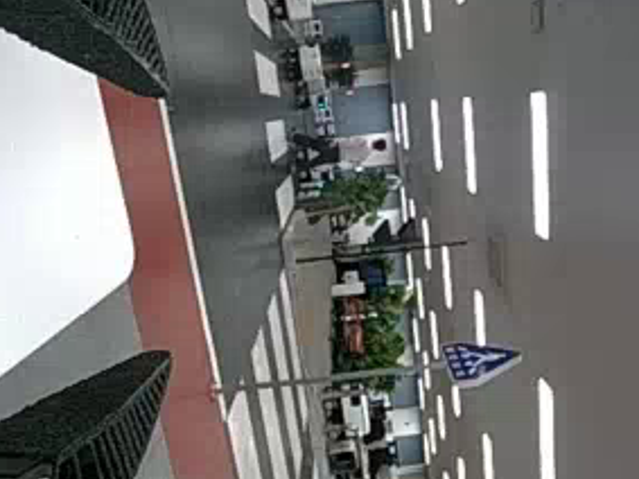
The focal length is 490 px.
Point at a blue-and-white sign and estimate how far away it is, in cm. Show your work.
Pixel: (477, 364)
Endpoints: (445, 364), (513, 364)
Size in pixels = 513 − 445 = 68 px
Actual size ≈ 42.7 cm
Distance = focal length × actual size / size in pixels = 490 × 42.7 / 68 = 307.7 cm
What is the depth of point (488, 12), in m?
5.300
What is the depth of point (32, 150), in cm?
41.8
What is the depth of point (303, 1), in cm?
914.4
